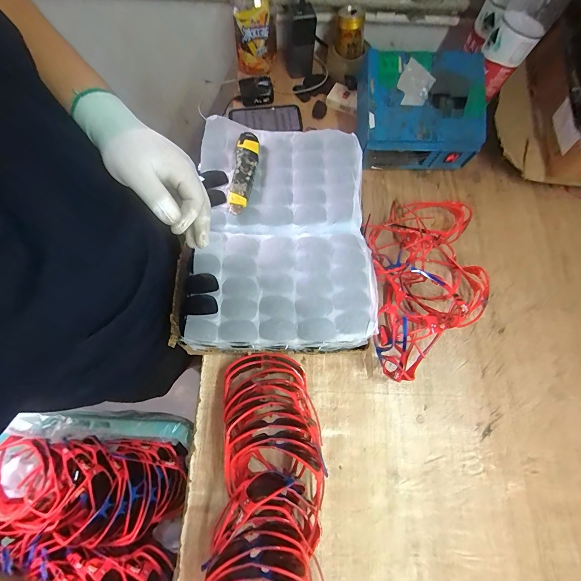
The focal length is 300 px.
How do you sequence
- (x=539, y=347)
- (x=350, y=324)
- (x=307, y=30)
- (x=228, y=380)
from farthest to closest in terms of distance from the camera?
(x=307, y=30) > (x=539, y=347) > (x=228, y=380) > (x=350, y=324)

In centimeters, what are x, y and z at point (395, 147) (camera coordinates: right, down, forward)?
(20.8, -28.3, 59.2)

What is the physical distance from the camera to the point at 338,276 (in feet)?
1.518

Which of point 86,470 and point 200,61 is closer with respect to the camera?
point 86,470

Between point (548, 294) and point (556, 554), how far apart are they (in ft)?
1.370

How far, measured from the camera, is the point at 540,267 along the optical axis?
23.24 inches

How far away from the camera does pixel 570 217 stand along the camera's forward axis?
2.104 feet

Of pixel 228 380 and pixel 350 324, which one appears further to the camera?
pixel 228 380

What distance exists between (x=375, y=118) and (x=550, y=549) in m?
0.762

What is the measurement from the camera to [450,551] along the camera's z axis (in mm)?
443

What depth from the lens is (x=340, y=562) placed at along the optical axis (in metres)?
0.435

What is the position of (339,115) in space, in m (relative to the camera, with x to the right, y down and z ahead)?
(0.116, -0.412, 0.702)

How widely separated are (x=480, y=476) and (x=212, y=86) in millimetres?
1099

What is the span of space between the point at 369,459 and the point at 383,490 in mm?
46

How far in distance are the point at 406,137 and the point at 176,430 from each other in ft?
2.244

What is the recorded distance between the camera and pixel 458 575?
0.434 metres

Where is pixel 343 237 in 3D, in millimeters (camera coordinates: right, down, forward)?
(88, -88, 496)

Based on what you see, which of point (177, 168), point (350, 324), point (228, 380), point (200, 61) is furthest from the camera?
point (200, 61)

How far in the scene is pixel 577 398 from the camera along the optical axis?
52.2 cm

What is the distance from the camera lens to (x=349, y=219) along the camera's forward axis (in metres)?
0.508

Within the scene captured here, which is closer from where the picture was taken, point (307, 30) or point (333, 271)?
point (333, 271)

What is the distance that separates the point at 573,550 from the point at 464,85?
31.89 inches

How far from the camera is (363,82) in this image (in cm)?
61.4
